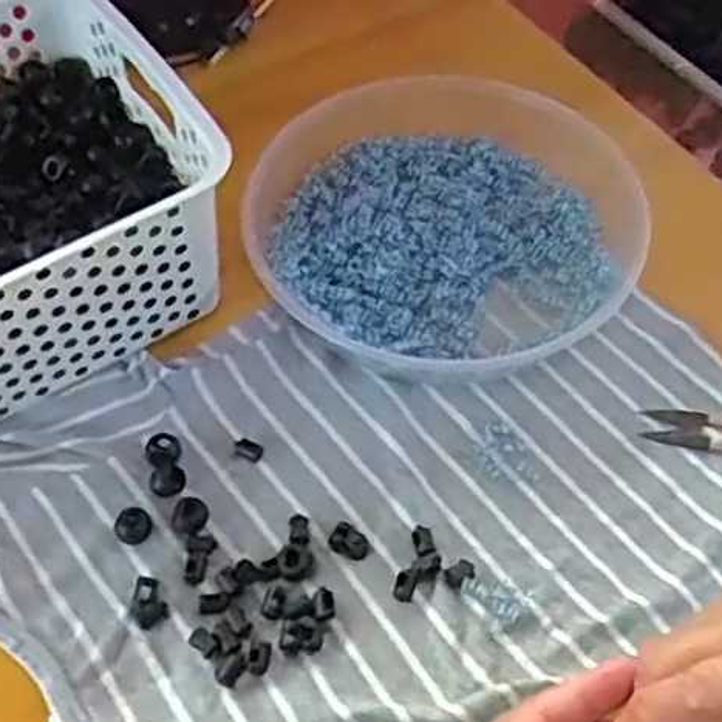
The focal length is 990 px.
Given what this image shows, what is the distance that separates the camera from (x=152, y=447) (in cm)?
50.9

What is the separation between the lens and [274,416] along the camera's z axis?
0.530 m

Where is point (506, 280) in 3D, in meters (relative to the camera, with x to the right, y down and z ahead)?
(0.085, -0.047, 0.581)

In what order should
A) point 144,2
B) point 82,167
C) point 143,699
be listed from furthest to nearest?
1. point 144,2
2. point 82,167
3. point 143,699

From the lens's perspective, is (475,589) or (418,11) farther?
(418,11)

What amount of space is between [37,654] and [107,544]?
58 millimetres

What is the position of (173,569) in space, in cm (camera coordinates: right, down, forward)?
(-9.0, 10.0, 48.2)

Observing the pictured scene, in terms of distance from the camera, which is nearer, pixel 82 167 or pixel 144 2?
pixel 82 167

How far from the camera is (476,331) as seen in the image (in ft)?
1.833

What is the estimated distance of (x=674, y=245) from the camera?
606 mm

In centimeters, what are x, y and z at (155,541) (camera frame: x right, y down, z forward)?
(-10.1, 8.8, 49.1)

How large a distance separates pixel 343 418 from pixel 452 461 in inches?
2.45

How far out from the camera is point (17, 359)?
490 mm

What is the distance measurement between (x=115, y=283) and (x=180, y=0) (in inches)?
11.65

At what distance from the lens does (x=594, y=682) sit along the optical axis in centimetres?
37.2

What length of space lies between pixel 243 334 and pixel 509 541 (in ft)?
0.612

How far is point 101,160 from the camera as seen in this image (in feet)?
1.909

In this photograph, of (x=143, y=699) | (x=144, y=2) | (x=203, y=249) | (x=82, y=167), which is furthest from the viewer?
(x=144, y=2)

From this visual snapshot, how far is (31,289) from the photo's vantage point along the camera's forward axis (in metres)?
0.460

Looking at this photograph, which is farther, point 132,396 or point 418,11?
point 418,11

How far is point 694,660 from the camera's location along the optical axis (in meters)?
0.352

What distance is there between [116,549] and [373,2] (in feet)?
1.504

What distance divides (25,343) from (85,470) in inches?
2.88
